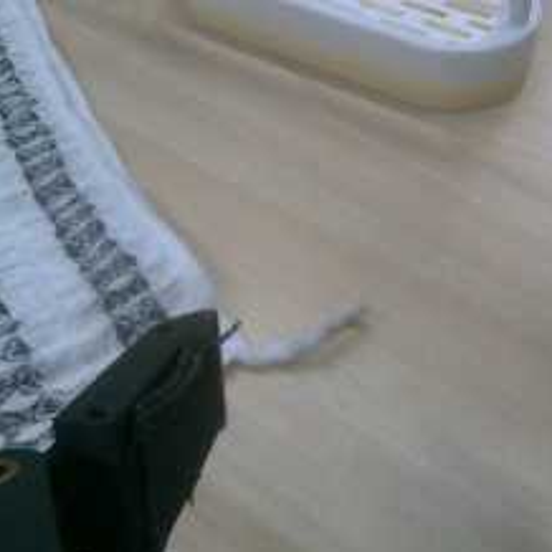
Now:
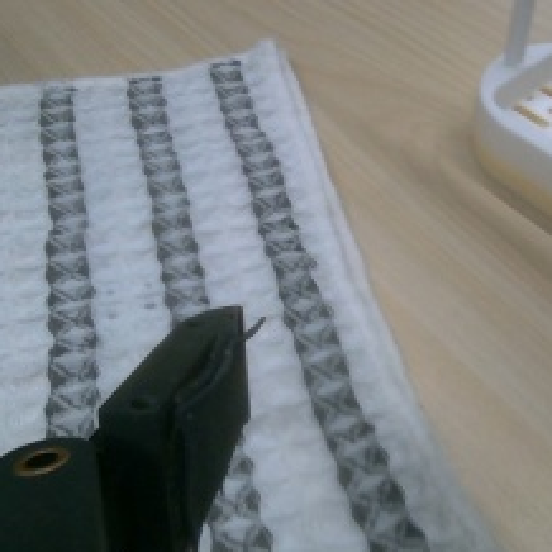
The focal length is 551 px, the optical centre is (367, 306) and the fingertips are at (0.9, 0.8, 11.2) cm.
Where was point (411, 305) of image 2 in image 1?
[127, 118]
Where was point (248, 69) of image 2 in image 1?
out of view
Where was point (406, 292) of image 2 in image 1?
[122, 110]
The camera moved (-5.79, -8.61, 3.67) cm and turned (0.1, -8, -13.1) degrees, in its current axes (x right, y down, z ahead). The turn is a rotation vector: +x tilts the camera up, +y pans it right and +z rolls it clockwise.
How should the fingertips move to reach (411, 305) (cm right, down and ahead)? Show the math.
Same point in image 1: (127, 118)
Lens distortion: small
Without the rotation = (127, 118) rotated by (-0.1, 8, 13.1) degrees = (259, 88)
Disparity in y = 88 - 305 = -217 px
Pixels from centre = 88 - 306 = -218 px
Depth = (focal length × move down - pixels from centre × move ahead) / disparity = (551 × (-8.61) - (-218) × 3.67) / (-217) = (-4744.11 - (-800.06)) / (-217) = -3944.05 / (-217) = 18.2 cm
Right of the camera = (x - centre x) × depth / focal length = (411 - 367) × 18.2 / 551 = 1.5 cm
Down from the camera = (y - centre y) × depth / focal length = (305 - 306) × 18.2 / 551 = 0.0 cm
From the fingertips = (right, down, depth) - fingertips = (1.5, 0.0, 18.2) - (0.9, 0.8, 11.2) = (0.6, -0.8, 7.0) cm
Would the fingertips close on that exact spot? no
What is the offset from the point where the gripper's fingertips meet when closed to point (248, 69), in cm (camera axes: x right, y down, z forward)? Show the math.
Same point in image 1: out of view, so can't triangulate
Depth by eye ≈ 25.1 cm
Right of the camera = (x - centre x) × depth / focal length = (248 - 367) × 25.1 / 551 = -5.4 cm
Down from the camera = (y - centre y) × depth / focal length = (69 - 306) × 25.1 / 551 = -10.8 cm
From the fingertips = (right, down, depth) - fingertips = (-5.4, -10.8, 25.1) - (0.9, 0.8, 11.2) = (-6.3, -11.6, 13.9) cm
Would the fingertips close on that exact spot? no
